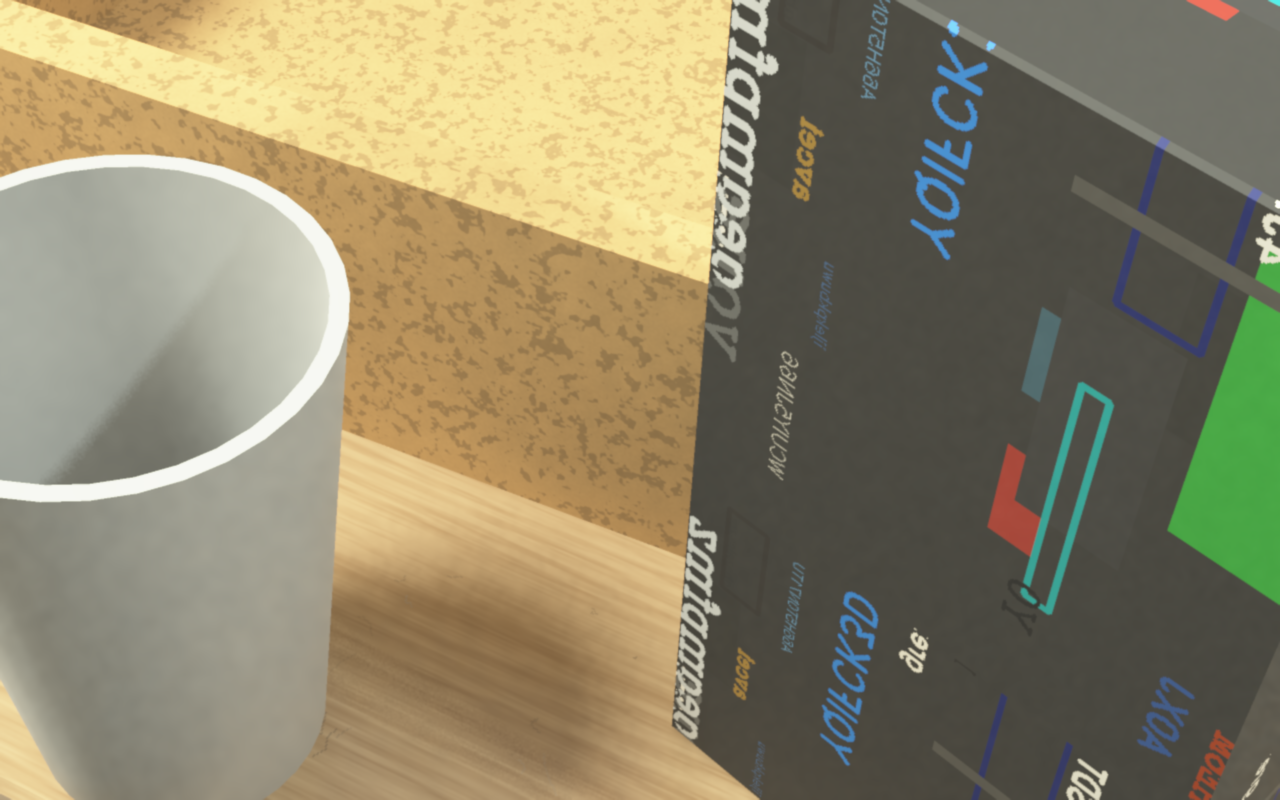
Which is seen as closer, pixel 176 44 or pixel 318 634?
pixel 318 634

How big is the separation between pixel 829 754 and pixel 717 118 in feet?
0.679

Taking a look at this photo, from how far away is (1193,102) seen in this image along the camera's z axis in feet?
0.730

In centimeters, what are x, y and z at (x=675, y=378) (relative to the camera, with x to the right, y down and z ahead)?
(0.7, -0.4, 36.8)

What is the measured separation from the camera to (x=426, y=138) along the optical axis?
1.224ft

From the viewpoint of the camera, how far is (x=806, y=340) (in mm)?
282

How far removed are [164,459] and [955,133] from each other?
0.593 ft

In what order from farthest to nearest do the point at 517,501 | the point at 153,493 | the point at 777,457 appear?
1. the point at 517,501
2. the point at 777,457
3. the point at 153,493

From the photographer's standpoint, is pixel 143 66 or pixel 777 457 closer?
pixel 777 457

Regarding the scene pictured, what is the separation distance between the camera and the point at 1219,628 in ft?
0.821

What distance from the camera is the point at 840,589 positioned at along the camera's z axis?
1.011 ft

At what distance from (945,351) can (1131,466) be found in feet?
0.096

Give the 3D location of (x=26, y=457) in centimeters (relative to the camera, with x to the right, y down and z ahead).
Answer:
(-10.7, 1.0, 34.7)

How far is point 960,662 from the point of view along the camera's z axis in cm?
29.5

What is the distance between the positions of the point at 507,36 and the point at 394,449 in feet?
0.473

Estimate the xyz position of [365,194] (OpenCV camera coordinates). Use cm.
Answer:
(-5.1, -3.8, 37.1)

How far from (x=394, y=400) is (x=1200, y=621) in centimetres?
20.0

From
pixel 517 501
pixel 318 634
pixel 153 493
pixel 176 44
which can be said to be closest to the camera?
pixel 153 493

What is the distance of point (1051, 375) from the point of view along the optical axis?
0.249 m

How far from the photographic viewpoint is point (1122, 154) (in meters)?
0.222

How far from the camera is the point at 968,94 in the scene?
235mm
